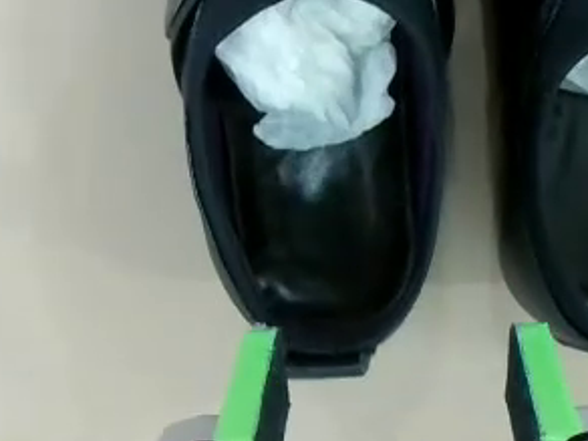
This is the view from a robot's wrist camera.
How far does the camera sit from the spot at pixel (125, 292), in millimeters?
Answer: ~304 millimeters
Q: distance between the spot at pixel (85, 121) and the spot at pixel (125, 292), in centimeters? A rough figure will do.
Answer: ~7 centimeters
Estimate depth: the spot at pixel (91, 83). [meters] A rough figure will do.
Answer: ~0.27 meters
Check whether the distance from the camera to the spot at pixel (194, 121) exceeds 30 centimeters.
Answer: no
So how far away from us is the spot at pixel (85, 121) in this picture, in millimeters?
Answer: ~279 millimeters
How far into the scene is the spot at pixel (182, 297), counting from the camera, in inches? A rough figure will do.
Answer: ~12 inches
